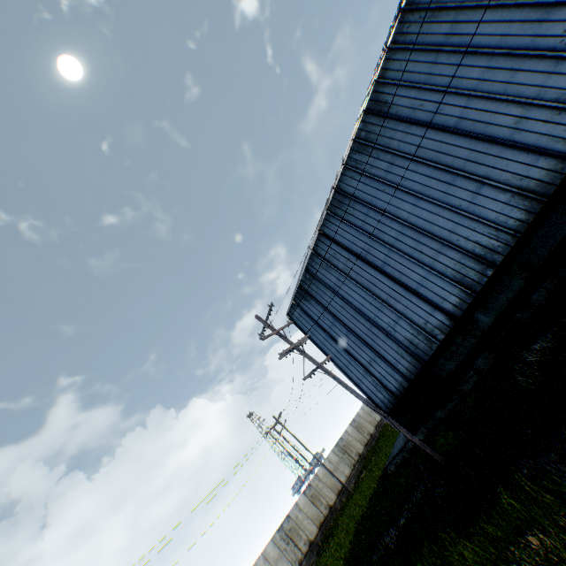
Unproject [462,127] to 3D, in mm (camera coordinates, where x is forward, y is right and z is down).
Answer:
(12273, 7767, -6731)

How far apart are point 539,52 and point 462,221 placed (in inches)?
243

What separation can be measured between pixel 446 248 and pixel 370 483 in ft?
56.4

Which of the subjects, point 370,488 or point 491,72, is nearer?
point 491,72

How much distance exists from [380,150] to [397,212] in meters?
3.50

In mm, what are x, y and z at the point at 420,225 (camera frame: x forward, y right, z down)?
(14016, 6811, -2825)

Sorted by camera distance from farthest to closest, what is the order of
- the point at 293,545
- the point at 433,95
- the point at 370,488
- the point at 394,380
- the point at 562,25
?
the point at 293,545
the point at 370,488
the point at 394,380
the point at 433,95
the point at 562,25

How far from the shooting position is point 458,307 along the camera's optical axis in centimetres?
1312

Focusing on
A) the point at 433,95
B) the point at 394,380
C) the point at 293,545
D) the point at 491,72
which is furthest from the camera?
the point at 293,545

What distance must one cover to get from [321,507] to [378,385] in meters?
18.7

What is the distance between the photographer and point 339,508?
2636cm

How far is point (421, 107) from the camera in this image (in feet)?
44.0

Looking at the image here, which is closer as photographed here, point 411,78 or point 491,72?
point 491,72

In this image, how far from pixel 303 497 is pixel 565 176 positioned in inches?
1227

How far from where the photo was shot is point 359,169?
53.2 feet

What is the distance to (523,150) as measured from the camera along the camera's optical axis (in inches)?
427

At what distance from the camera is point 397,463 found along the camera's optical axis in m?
16.4

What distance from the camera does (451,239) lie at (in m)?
13.0

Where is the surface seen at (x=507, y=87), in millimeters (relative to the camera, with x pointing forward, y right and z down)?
(11023, 8733, -7596)

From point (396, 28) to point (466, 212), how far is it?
32.1ft

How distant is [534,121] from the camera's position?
415 inches

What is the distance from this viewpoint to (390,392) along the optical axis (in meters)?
16.2

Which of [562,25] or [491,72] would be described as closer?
[562,25]
